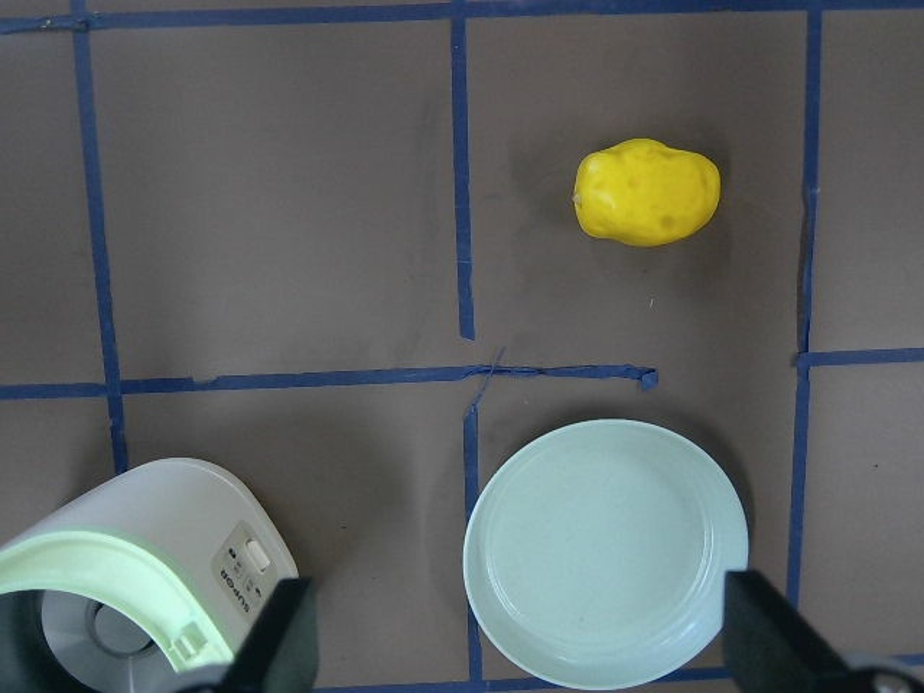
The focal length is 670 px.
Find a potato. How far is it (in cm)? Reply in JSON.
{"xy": [648, 192], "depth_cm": 39.7}
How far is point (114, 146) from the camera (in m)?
0.436
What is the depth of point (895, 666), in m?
0.511
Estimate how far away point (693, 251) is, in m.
0.459
